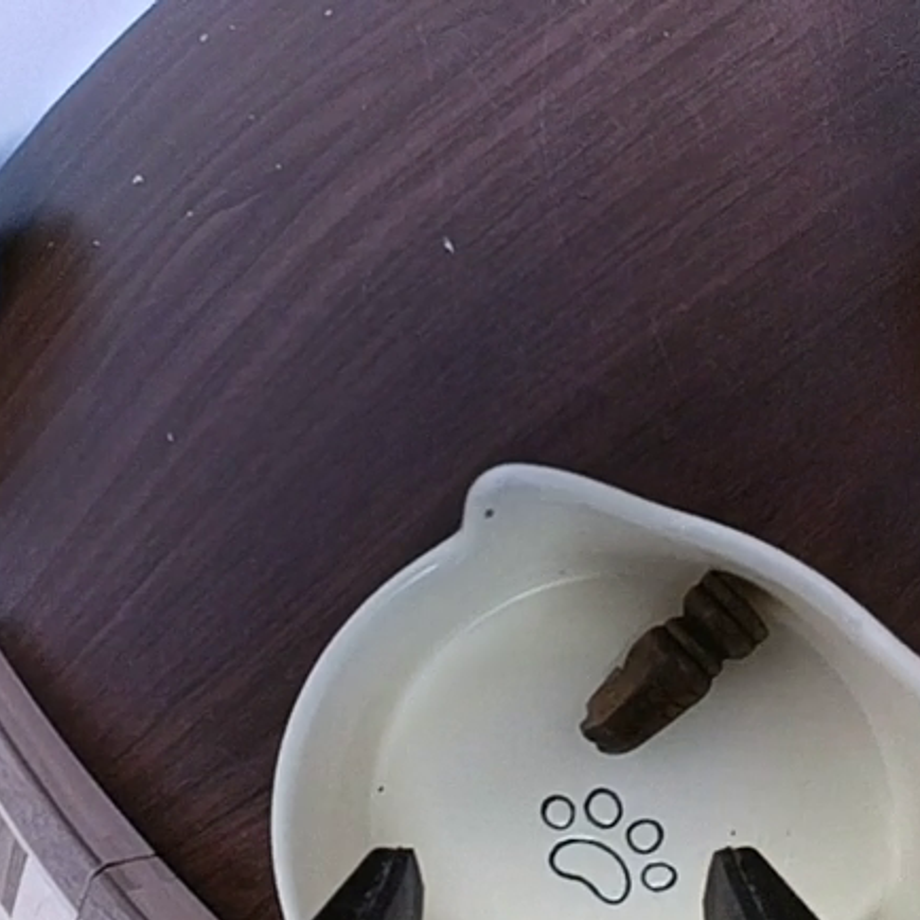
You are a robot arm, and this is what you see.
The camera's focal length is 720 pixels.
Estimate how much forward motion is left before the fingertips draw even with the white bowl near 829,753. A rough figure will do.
3 cm
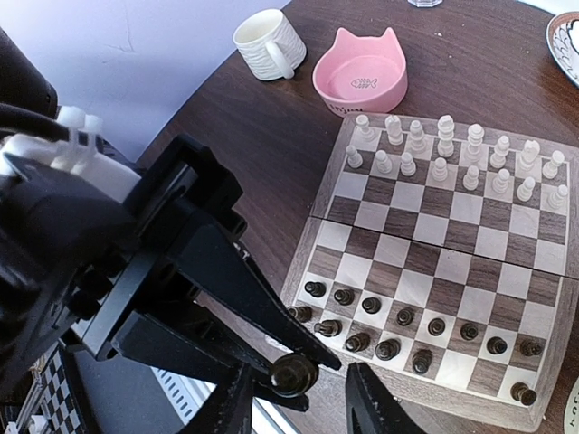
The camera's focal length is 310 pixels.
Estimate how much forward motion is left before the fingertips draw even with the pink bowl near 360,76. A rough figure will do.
38 cm
